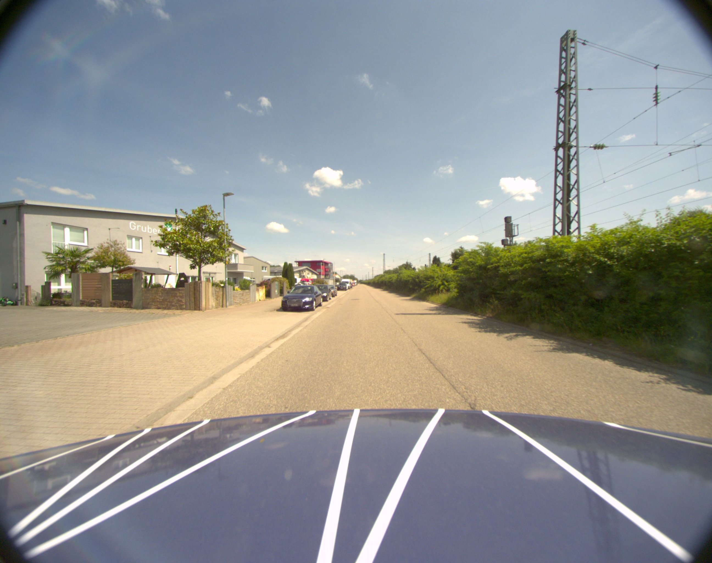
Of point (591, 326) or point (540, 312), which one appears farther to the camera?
point (540, 312)

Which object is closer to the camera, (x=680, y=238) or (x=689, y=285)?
(x=689, y=285)

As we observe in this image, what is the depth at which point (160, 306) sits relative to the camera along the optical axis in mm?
12930

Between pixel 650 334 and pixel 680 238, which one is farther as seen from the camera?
pixel 650 334

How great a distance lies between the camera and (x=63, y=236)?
647 inches

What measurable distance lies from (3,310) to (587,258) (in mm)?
25597

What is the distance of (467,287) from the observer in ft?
39.1

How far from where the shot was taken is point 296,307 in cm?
1341

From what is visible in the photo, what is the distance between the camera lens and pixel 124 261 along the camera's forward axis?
48.6 ft

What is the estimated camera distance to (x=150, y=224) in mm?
21752

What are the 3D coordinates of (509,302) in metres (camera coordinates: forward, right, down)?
(8.83, 5.36, 0.66)

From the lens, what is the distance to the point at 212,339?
736cm

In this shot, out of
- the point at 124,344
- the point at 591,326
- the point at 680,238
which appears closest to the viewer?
the point at 680,238

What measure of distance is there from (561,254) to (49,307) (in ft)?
79.8

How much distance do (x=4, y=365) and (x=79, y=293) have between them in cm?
1255

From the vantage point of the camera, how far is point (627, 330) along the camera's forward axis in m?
5.28

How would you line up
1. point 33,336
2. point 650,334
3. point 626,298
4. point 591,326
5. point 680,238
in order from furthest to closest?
point 33,336 > point 591,326 > point 626,298 > point 650,334 > point 680,238

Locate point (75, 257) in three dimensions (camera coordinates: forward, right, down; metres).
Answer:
(14.36, -16.17, -1.54)

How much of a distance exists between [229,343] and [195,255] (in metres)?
8.42

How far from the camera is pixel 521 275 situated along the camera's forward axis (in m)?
7.68

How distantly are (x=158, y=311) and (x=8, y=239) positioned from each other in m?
11.5

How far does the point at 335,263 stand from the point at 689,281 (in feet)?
241

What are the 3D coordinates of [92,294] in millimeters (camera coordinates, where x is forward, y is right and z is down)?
(13815, -14640, 528)
